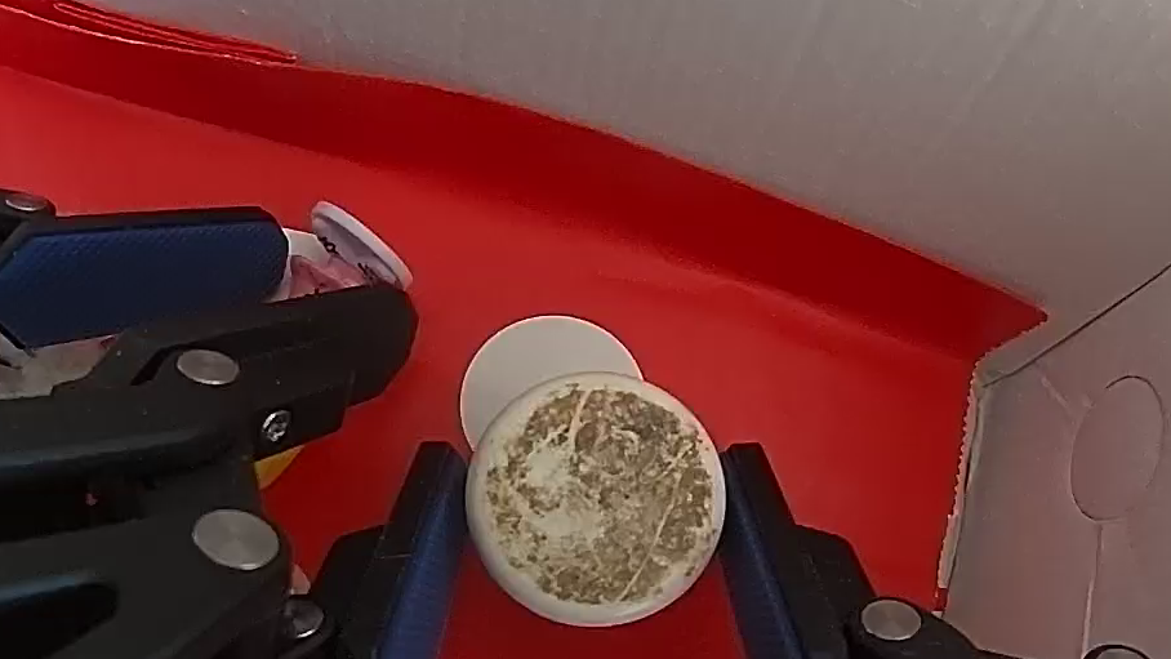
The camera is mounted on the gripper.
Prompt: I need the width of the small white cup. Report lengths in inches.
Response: 1.3 in

